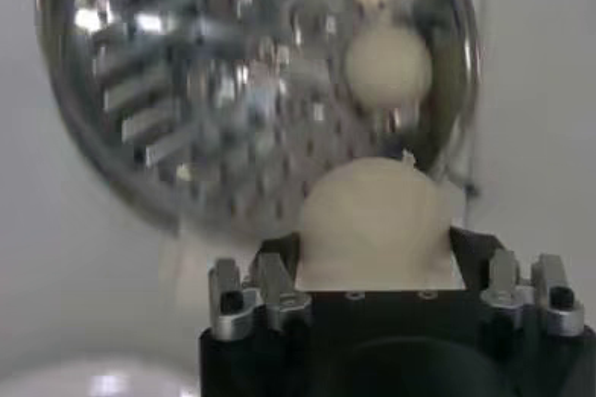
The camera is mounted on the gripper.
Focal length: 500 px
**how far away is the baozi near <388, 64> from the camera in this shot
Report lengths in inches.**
about 15.8 inches

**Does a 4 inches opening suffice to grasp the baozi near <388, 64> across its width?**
yes

